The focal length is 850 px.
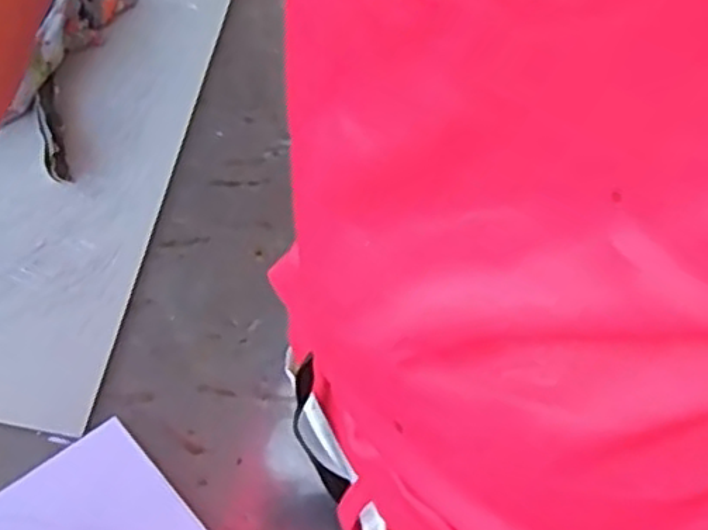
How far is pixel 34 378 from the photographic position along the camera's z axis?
0.469 m

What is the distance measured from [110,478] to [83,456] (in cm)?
2.0

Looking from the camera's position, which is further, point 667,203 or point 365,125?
point 365,125

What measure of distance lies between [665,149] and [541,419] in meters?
0.100

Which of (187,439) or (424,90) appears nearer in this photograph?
(424,90)

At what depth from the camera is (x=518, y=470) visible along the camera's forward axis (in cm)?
28.8

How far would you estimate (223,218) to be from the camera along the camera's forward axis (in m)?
0.595

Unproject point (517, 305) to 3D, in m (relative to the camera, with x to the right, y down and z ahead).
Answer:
(0.045, 0.012, 0.261)

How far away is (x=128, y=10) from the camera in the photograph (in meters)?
0.732

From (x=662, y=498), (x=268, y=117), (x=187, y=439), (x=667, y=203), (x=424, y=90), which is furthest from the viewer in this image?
(x=268, y=117)

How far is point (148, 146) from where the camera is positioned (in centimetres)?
63.0

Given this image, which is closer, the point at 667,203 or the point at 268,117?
the point at 667,203

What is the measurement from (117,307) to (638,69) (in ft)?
1.272

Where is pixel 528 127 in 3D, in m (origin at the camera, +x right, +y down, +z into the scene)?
(0.042, -0.035, 0.228)

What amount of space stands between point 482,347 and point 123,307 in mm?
303

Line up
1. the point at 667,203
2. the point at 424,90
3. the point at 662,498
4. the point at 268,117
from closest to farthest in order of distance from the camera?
the point at 667,203, the point at 424,90, the point at 662,498, the point at 268,117

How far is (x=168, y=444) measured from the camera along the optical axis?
46.8 cm

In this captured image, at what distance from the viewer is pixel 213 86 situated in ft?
2.255

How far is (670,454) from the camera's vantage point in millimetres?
264

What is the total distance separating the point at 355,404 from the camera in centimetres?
36.7

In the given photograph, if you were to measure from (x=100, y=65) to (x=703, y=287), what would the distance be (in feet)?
1.841

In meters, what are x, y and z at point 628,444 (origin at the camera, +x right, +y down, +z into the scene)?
(0.075, 0.051, 0.264)

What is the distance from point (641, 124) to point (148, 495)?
325 millimetres
